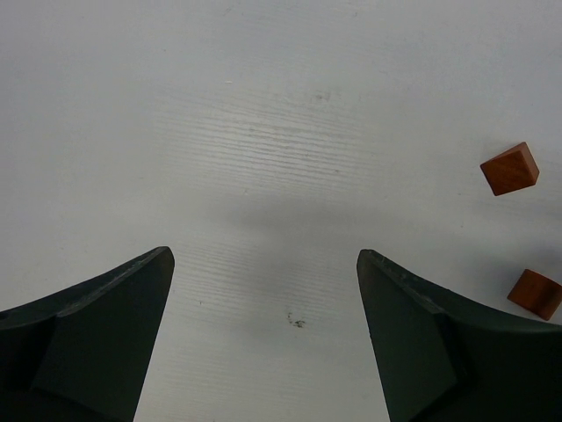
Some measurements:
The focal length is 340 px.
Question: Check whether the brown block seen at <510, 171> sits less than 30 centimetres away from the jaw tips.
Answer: yep

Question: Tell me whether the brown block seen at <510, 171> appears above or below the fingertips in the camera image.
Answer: above

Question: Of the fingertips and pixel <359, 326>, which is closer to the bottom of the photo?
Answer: pixel <359, 326>

